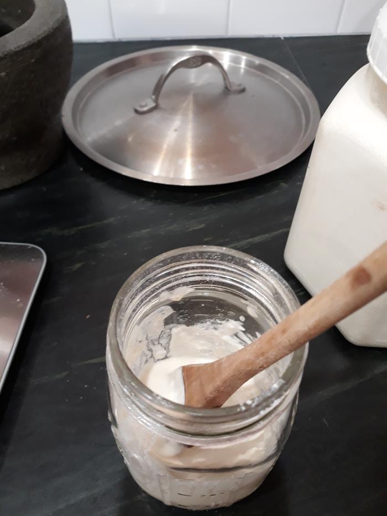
[INFO] the glass jar camera depth (cm): 35.1
[INFO] depth gap the point at 224,205 vs the point at 37,375 (cm): 8.3
[INFO] depth gap the point at 43,36 vs the mason jar rim at pixel 201,413 (cm): 11.4
[INFO] distance the point at 224,205 to the mason jar rim at pixel 201,413 (cm): 20.1
[INFO] the glass jar at pixel 188,432 to the point at 43,36 straight line (cm): 25.9
